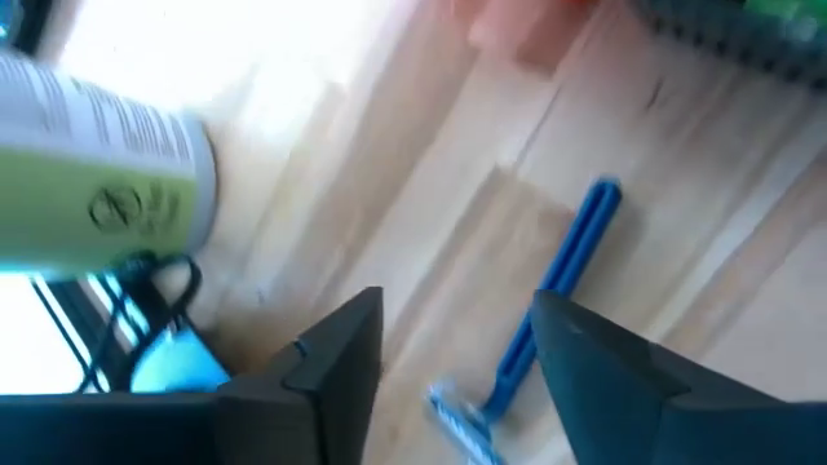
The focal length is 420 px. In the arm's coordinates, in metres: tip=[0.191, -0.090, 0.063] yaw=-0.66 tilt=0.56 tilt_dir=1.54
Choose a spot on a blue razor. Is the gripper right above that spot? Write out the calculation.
Blue razor: at (561, 274)
Going straight down, the gripper lands at: (502, 296)
Offset right in the picture ≈ 0.025 m
Offset up in the picture ≈ 0.010 m
Picture right, in the arm's axes = (cos(yaw), sin(yaw)) = (cos(-0.66), sin(-0.66)) = (0.790, -0.613)
Picture up, in the arm's axes = (-sin(yaw), cos(yaw)) = (0.613, 0.790)
Move = offset right × picture right + offset up × picture up = 0.025 × (0.790, -0.613) + 0.010 × (0.613, 0.790) = (0.026, -0.007) m
Goal = tip + move = (0.191, -0.090) + (0.026, -0.007) = (0.217, -0.097) m
Distance to move = √(0.026² + (-0.007)²) = 0.027 m
Lined up (within 0.02 m)? 0.027 ≥ 0.02, so no
